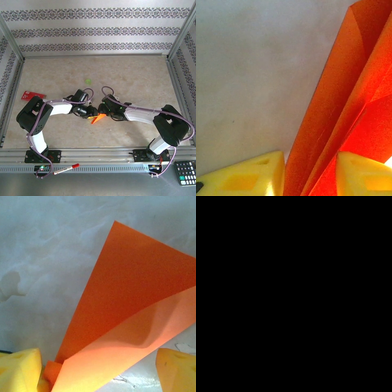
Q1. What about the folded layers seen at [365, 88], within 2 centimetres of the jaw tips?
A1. No.

